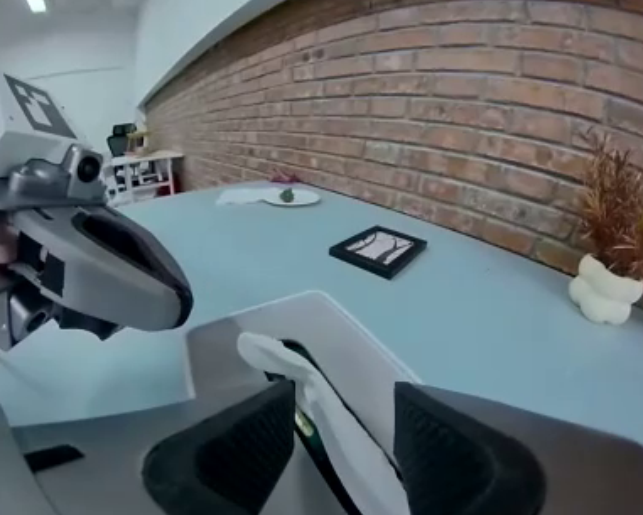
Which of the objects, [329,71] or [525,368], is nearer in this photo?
[525,368]

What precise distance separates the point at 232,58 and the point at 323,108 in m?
0.794

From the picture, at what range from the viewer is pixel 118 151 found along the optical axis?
8.854 feet

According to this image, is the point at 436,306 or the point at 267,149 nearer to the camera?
the point at 436,306

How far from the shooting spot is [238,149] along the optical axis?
4.107ft

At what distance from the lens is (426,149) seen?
1.808 ft

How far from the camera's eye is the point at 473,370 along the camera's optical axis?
0.213 m

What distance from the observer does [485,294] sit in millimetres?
324

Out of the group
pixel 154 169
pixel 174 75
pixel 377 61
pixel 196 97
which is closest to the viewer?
pixel 377 61

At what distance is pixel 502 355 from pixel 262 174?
113.3 centimetres

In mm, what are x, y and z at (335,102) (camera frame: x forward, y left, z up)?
(713, -35, 476)

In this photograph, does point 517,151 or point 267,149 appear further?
point 267,149

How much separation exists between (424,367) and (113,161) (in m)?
2.800

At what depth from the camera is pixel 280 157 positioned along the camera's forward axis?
0.997 meters

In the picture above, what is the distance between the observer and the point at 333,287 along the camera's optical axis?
13.29 inches

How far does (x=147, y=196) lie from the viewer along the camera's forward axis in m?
2.136

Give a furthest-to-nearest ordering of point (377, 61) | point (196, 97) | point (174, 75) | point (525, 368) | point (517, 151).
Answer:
point (174, 75) > point (196, 97) > point (377, 61) > point (517, 151) > point (525, 368)

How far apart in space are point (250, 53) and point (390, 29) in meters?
0.760

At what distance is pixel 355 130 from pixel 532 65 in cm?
47.3

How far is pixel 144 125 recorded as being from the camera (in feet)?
10.861

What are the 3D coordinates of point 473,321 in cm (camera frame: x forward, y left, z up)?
(27.5, -18.5, -7.9)

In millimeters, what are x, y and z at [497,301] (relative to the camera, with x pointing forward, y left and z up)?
(310, -247, -62)

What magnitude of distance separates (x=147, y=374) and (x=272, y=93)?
1.051 metres
